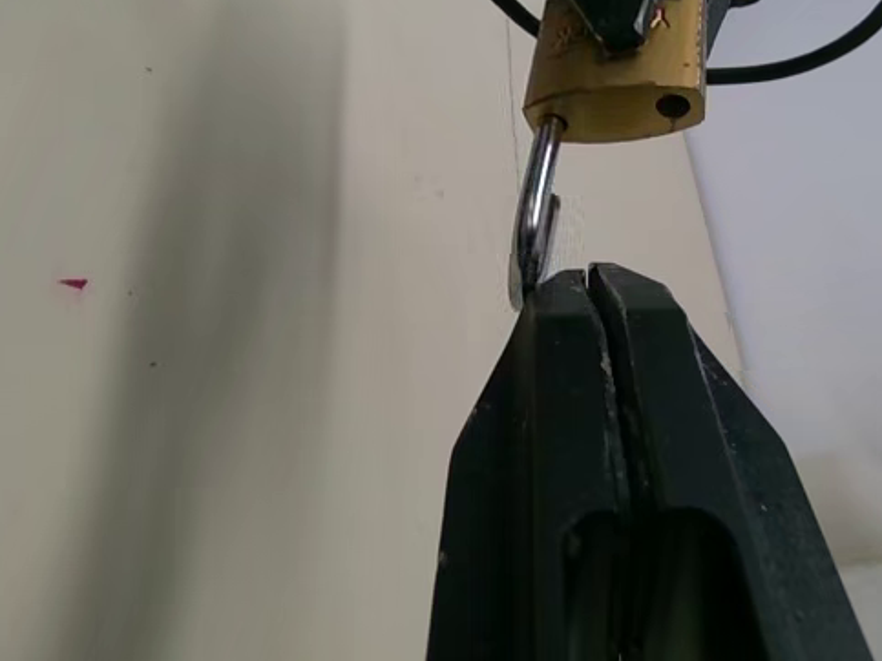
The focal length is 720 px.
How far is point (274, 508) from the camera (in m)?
0.23
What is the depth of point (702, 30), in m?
0.11
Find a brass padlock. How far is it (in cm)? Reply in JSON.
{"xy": [641, 95], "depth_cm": 10.7}
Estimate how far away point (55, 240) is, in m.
0.20
